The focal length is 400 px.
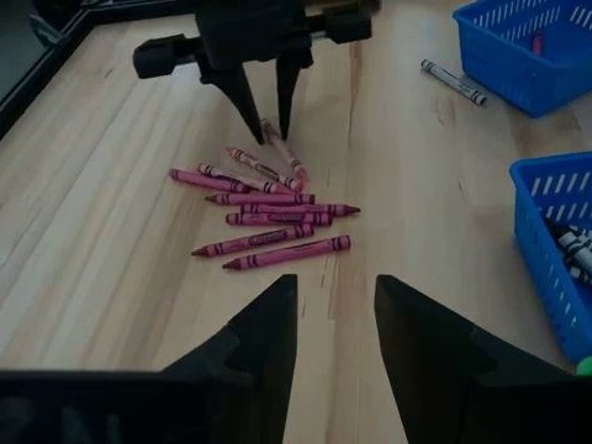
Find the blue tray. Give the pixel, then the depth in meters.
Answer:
(550,289), 0.206 meters

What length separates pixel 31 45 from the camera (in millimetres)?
2623

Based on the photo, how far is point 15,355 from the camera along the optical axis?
272 mm

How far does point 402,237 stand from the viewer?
0.28 meters

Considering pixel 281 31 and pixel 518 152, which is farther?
pixel 518 152

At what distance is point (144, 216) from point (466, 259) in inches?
9.86

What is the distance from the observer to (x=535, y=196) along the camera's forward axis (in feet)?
0.79

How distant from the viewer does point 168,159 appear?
1.229ft

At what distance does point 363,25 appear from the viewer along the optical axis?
0.29 metres

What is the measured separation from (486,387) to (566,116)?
1.135ft

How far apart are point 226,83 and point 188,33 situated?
0.27 metres

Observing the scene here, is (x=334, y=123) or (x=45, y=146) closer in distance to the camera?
(x=334, y=123)

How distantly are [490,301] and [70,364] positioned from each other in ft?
0.88

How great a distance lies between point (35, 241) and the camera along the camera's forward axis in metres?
0.34

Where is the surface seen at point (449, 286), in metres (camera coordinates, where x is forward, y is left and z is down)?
(0.249, -0.097, 0.041)

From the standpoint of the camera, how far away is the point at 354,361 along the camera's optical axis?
0.757 feet

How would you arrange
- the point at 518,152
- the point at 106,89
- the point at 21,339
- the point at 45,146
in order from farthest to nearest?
the point at 106,89 > the point at 45,146 > the point at 518,152 > the point at 21,339

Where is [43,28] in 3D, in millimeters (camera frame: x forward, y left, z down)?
(537, 337, -258)
